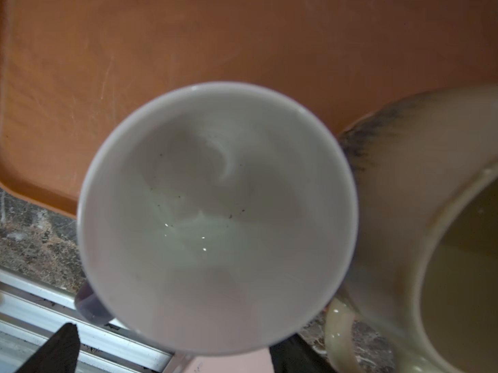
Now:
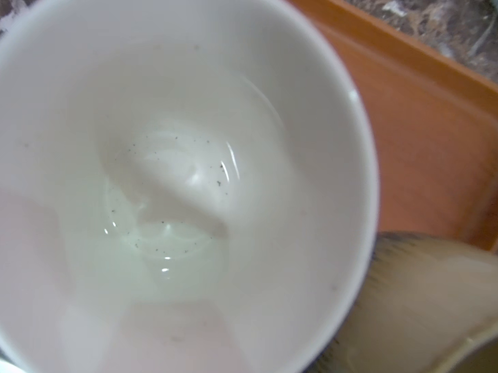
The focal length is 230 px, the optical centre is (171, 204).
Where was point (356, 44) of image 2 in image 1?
out of view
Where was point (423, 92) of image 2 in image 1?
out of view
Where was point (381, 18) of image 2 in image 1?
out of view
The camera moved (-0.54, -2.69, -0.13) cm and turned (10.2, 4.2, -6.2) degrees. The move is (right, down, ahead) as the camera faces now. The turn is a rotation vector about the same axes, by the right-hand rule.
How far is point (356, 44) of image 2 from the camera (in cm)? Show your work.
In image 1: out of view, so can't triangulate
Depth by eye ≈ 14.1 cm
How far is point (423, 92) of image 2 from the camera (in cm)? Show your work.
In image 1: out of view, so can't triangulate
Depth by eye ≈ 14.3 cm
